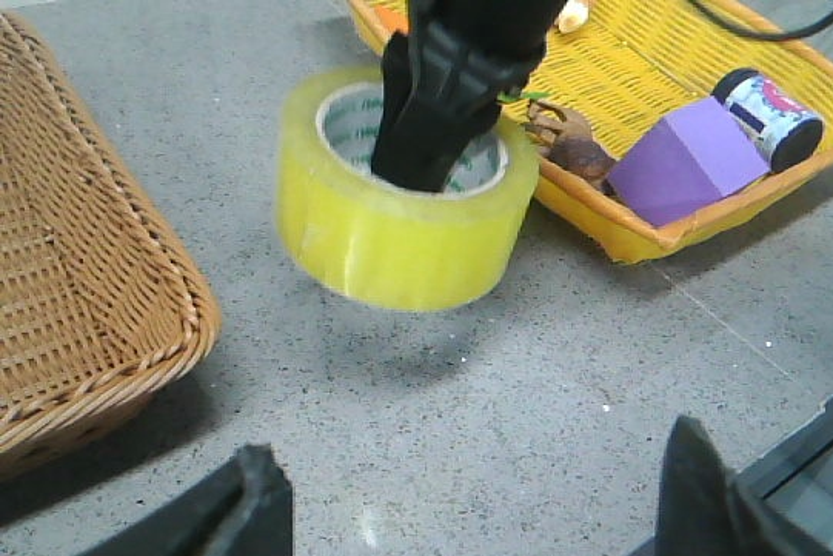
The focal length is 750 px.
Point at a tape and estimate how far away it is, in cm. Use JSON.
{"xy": [391, 247], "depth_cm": 31.4}
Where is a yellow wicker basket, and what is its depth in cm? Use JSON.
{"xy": [108, 307], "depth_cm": 37.2}
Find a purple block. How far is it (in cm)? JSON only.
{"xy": [696, 157], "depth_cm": 43.5}
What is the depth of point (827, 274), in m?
0.50
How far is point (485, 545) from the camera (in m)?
0.33
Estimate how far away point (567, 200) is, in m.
0.44
